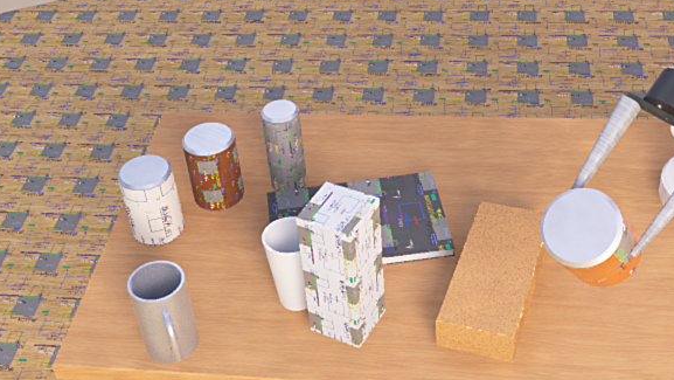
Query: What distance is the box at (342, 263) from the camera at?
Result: ~1.12 m
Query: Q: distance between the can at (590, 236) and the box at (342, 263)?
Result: ~0.32 m
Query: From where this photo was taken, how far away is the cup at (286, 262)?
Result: ~1.20 m
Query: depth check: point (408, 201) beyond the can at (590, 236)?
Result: Yes
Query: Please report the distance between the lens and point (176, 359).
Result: ~1.16 m
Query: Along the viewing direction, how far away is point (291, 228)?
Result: ~1.24 m
